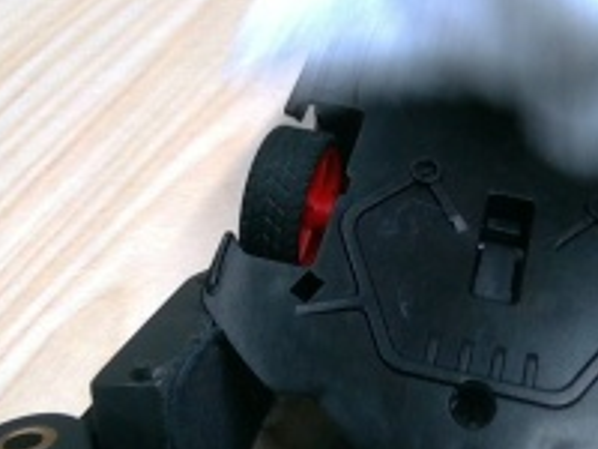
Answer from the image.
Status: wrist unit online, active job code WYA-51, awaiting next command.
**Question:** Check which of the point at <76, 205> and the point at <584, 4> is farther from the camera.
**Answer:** the point at <76, 205>

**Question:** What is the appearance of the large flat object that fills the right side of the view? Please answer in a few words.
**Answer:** Black panel with raised ridges

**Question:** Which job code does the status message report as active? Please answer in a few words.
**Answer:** WYA-51

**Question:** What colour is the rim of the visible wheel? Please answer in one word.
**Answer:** Red

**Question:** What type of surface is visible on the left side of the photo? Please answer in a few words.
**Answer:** Light wood-grain surface

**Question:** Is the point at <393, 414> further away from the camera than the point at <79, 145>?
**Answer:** no

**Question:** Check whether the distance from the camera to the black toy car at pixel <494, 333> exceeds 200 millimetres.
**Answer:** no

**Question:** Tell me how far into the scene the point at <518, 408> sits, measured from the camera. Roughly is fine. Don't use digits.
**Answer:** sixty-six millimetres

